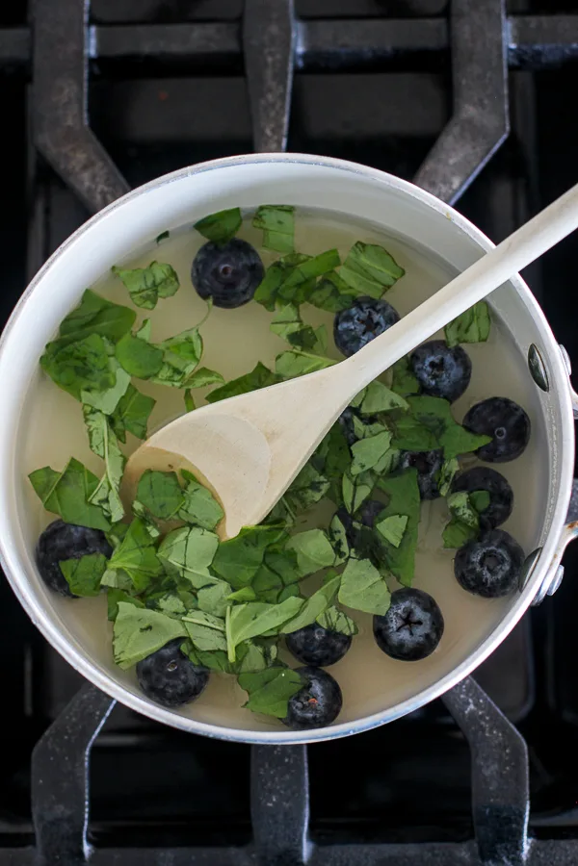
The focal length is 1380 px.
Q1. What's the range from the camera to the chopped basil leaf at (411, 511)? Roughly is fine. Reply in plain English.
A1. In camera coordinates, the chopped basil leaf at (411, 511) has a depth of 32 centimetres.

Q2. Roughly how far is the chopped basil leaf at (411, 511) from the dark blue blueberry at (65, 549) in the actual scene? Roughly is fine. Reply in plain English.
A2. The distance of the chopped basil leaf at (411, 511) from the dark blue blueberry at (65, 549) is about 8 centimetres.

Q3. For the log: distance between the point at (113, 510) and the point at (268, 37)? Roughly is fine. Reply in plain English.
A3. The point at (268, 37) lies at a distance from the point at (113, 510) of about 12 centimetres.

